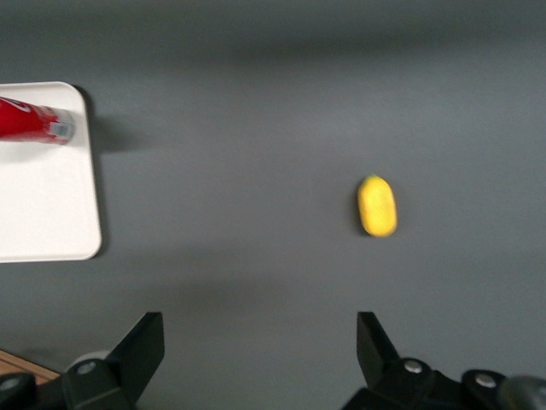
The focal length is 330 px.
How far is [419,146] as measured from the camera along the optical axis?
492 millimetres

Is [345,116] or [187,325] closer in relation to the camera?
[345,116]

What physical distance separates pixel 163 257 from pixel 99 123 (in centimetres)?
22.4

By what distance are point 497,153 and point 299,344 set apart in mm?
427

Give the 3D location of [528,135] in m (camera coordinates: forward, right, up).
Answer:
(0.487, 0.377, 0.105)

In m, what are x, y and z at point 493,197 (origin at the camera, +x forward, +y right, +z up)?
(0.501, 0.333, 0.012)

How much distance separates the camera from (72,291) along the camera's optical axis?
52.2 centimetres

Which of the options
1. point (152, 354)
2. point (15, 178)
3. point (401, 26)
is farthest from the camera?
point (15, 178)

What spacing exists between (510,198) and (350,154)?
0.26m

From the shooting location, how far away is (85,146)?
1.615 ft

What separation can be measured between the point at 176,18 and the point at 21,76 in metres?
0.24

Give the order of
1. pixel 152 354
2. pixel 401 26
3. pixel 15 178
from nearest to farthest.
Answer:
1. pixel 152 354
2. pixel 401 26
3. pixel 15 178

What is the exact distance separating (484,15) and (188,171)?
48.4 centimetres

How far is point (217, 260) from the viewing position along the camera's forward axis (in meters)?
0.52

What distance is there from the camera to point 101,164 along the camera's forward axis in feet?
1.63

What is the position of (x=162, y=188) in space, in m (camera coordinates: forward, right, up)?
(0.501, -0.174, 0.026)

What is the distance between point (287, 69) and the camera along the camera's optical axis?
0.48m

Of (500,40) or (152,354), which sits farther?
(500,40)

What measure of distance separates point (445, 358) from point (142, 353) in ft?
1.86

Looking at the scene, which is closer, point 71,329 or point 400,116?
point 400,116

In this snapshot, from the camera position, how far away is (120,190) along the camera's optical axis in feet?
1.65

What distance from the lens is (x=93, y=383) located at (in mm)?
88

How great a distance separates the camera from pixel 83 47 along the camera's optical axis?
0.47 metres
